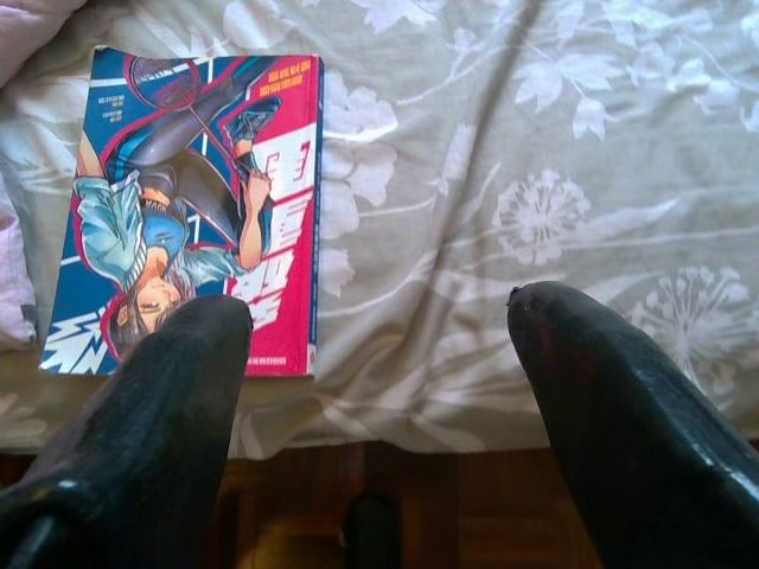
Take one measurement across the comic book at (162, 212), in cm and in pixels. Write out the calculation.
Physical span ~ 15.7 cm
Opposite edges: (70, 210), (318, 216)
Span in pixels = sqrt((318 - 70)**2 + (216 - 210)**2) = 248 px
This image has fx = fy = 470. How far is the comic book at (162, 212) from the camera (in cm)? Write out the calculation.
Distance = focal length * physical span / span in pixels = 470 * 15.7 / 248 = 29.8 cm
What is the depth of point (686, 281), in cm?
29.1
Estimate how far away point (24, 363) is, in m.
0.308
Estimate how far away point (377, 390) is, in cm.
29.7
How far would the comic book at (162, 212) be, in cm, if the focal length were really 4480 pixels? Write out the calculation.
Distance = focal length * physical span / span in pixels = 4480 * 15.7 / 248 = 283.6 cm
